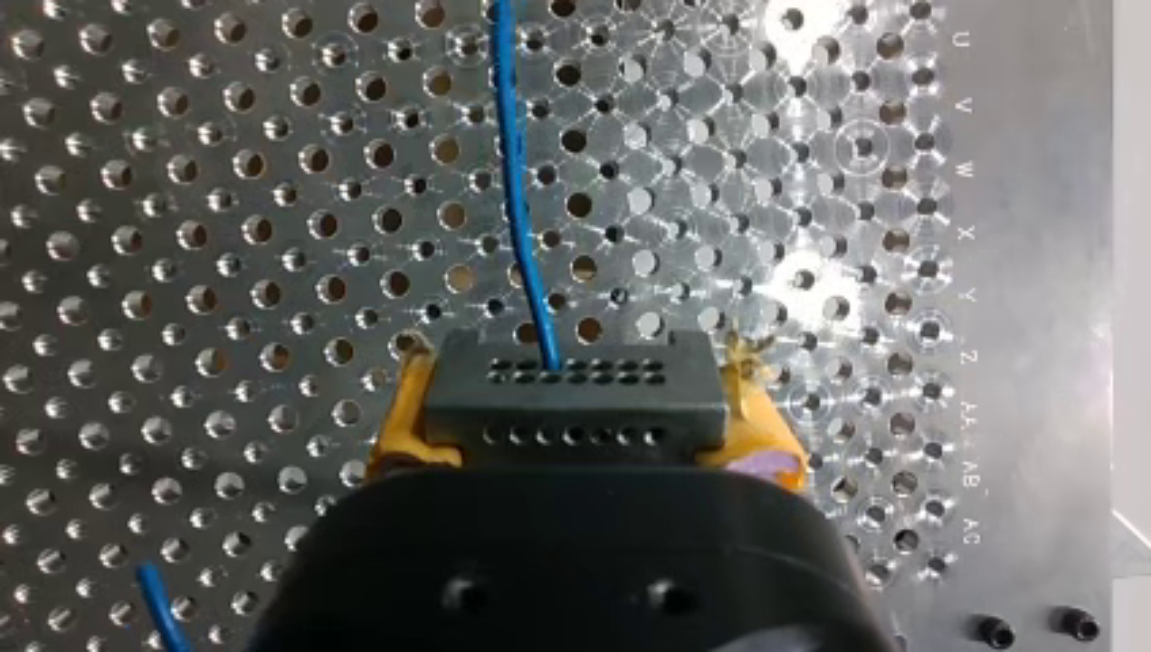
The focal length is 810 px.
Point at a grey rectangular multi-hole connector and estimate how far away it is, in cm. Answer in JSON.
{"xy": [628, 408], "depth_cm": 11.0}
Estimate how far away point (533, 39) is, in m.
0.250
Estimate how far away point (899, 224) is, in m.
0.261
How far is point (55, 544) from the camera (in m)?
0.264
